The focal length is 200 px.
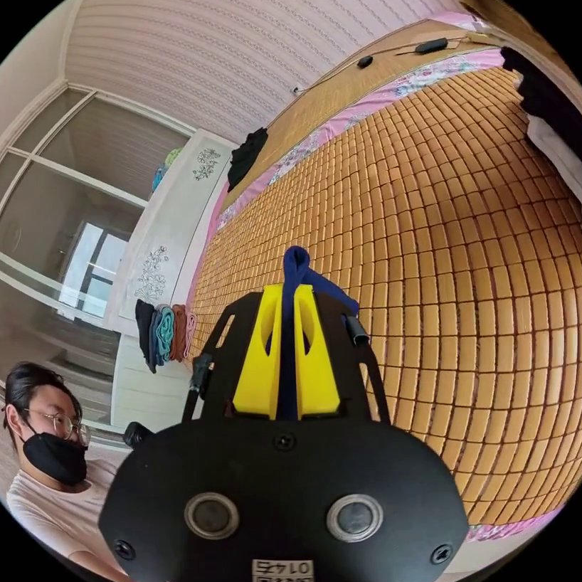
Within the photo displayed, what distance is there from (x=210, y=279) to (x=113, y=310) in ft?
2.92

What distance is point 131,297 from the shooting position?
3.981ft

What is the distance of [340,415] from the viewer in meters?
0.06

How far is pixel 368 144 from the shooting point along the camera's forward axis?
0.41m

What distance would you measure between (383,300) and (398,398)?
14.5 cm

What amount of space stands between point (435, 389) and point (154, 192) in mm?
2024

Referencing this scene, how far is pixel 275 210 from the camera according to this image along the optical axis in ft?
2.30

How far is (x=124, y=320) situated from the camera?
116.7cm

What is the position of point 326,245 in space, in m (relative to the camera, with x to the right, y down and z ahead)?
(0.079, -0.103, 0.438)

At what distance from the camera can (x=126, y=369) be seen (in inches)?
48.30

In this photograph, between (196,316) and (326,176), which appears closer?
(326,176)

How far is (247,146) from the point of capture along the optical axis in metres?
1.43

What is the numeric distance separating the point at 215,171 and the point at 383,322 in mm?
2031

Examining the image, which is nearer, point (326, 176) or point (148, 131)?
point (326, 176)

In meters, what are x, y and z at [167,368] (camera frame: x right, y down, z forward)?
(-1.041, 0.666, 1.429)

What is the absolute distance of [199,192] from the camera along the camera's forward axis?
5.147 ft

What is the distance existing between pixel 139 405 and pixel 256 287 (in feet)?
5.43

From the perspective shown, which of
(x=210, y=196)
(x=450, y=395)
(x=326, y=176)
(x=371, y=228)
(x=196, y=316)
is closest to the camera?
(x=450, y=395)

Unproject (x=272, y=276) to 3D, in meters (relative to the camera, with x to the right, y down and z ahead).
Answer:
(-0.055, -0.043, 0.577)

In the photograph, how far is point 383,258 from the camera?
311 millimetres

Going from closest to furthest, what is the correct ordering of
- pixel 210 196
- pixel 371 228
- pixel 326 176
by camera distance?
pixel 371 228 < pixel 326 176 < pixel 210 196

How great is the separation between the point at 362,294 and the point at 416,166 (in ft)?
0.90
